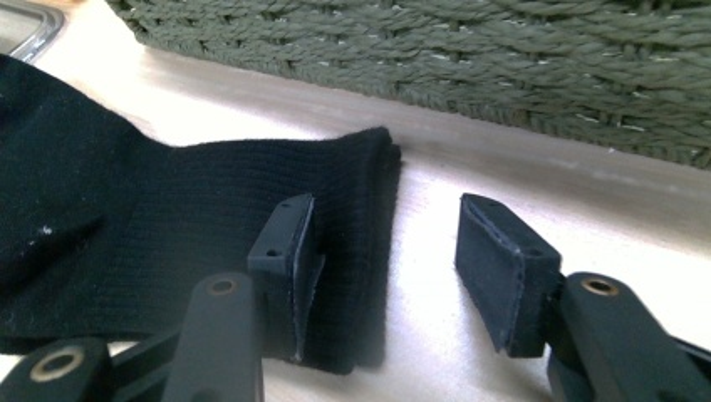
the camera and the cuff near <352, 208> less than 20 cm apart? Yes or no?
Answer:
yes
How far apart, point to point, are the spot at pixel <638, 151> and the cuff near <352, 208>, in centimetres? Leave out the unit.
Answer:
8.8
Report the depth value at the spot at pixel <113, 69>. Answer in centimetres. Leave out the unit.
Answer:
21.0
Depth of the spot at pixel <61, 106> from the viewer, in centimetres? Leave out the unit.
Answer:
18.1
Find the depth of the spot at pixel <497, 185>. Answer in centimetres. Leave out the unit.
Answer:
11.7
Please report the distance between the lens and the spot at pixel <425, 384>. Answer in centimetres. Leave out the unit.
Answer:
9.5
